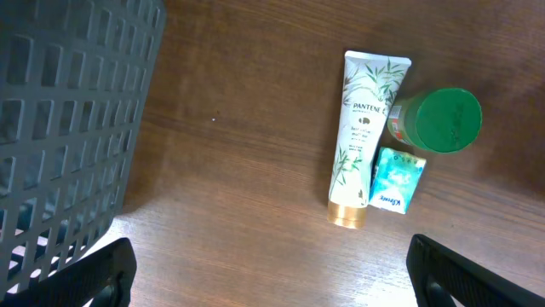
Is the tube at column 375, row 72 less than 7 in from where the fingers end? Answer in JSON.
Answer:
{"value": false}
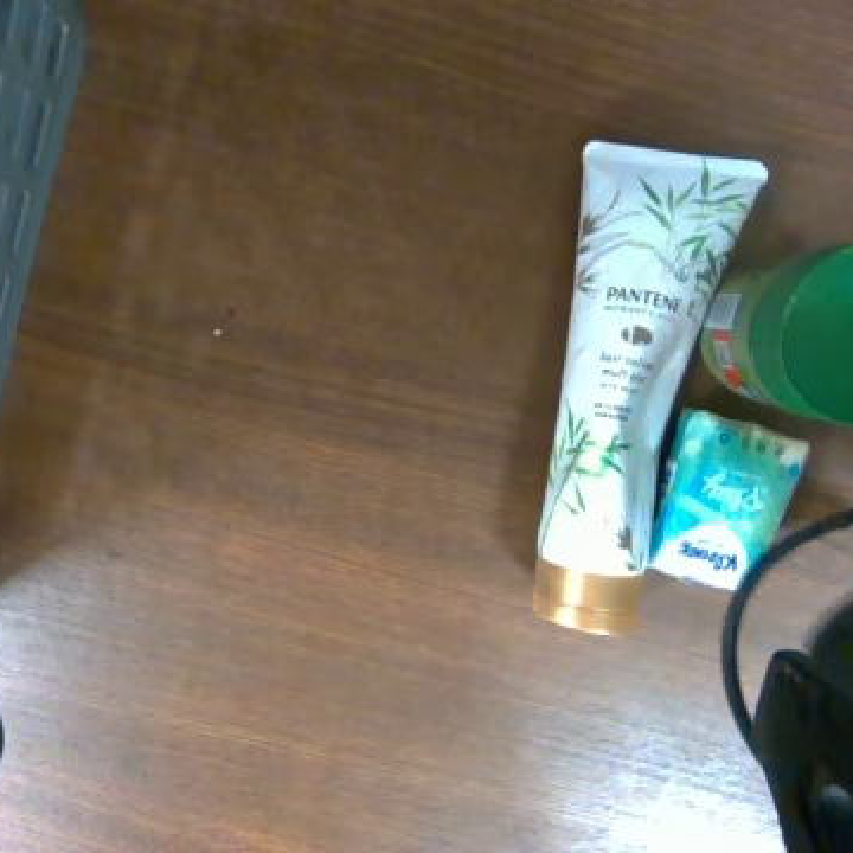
Is the green-lidded jar less than 5 in from where the fingers end? Answer in JSON.
Answer:
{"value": false}
